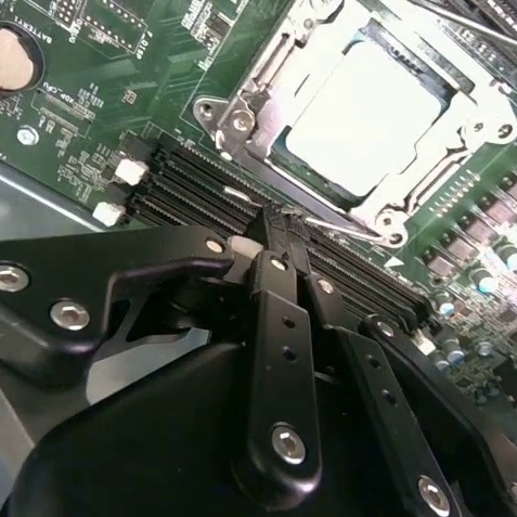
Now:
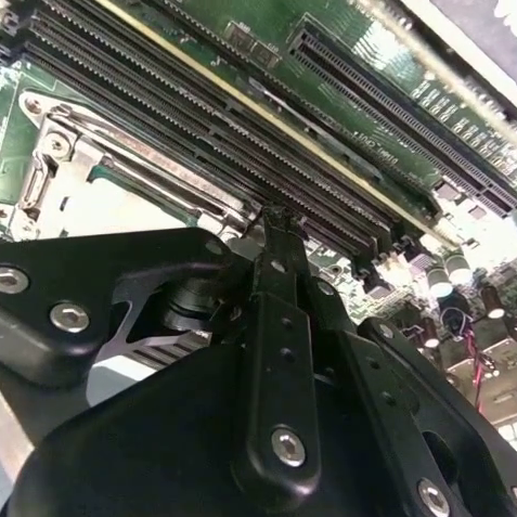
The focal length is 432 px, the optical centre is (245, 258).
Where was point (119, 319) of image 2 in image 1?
on the gripper
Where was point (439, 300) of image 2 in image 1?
out of view
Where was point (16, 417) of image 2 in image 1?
on the gripper
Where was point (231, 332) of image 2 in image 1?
on the gripper
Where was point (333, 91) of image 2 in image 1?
out of view
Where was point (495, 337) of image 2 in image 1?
out of view
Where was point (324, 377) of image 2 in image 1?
on the gripper
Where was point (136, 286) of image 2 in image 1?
on the gripper
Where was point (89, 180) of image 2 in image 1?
[344, 48]
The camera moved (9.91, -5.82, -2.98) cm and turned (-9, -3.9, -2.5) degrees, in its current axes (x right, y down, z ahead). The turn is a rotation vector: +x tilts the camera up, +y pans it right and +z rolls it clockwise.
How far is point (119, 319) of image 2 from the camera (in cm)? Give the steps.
Same point in image 1: it moves with the camera, so can't triangulate
Depth ≈ 9.2 cm
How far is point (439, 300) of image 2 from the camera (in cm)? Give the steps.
Same point in image 1: out of view, so can't triangulate
Depth ≈ 17.9 cm
